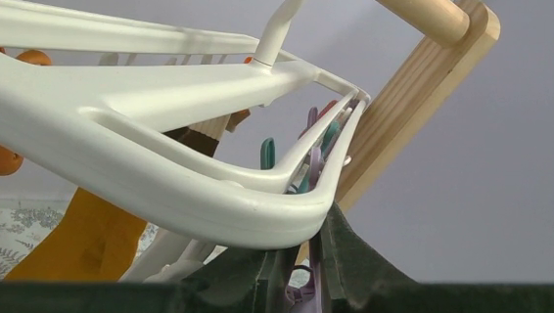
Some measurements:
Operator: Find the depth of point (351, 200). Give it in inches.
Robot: 13.8 inches.
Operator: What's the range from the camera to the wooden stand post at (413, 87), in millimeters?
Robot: 319 millimeters.
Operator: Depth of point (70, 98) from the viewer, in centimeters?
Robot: 10.0 centimeters.
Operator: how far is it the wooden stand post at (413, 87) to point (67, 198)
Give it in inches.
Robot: 25.3 inches.
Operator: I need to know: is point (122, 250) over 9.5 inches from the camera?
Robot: Yes.
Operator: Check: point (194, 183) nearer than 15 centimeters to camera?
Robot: Yes.
